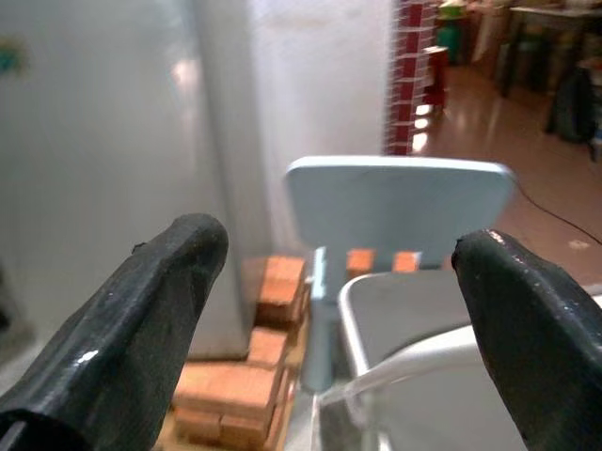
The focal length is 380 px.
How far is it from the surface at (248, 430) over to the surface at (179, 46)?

26.9 inches.

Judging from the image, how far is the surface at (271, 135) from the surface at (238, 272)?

16.0 inches.

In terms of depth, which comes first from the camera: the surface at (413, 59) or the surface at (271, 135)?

The surface at (413, 59).

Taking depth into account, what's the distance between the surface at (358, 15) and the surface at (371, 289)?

22.7 inches.

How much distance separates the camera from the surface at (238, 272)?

26.8 inches.

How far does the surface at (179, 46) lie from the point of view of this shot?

18.3 inches.

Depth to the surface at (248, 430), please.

29.1 inches.

